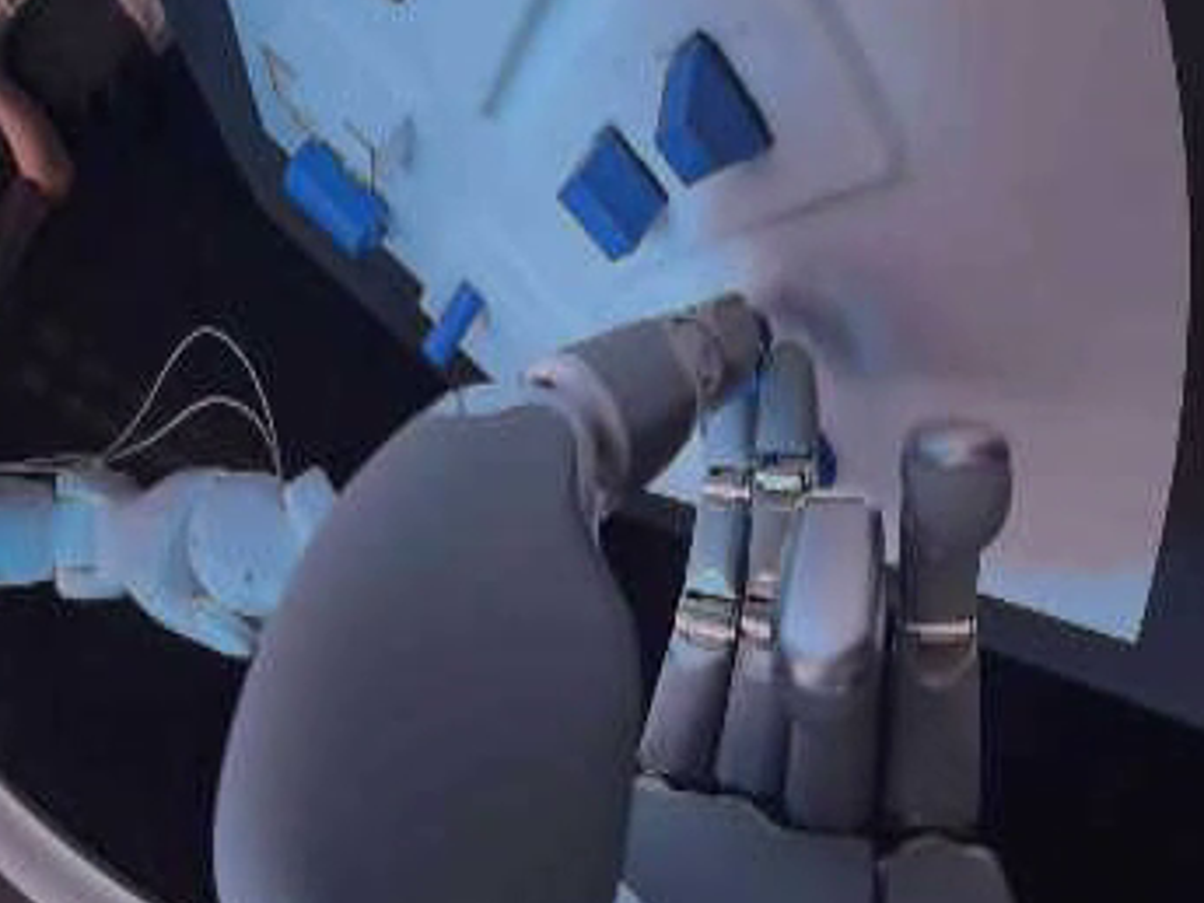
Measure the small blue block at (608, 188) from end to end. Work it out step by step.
True span ≈ 2.1 cm
Edges: (583, 157), (645, 233)
Span in pixels = sqrt((645 - 583)^2 + (233 - 157)^2) = 98 px
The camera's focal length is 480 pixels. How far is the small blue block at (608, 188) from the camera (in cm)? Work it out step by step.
Depth = focal length * true span / span in pixels = 480 * 2.1 / 98 = 10.3 cm
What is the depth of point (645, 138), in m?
0.099
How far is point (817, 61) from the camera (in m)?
0.063
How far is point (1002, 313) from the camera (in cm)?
7.9
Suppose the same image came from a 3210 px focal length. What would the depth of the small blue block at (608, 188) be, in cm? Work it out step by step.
Depth = focal length * true span / span in pixels = 3210 * 2.1 / 98 = 68.8 cm
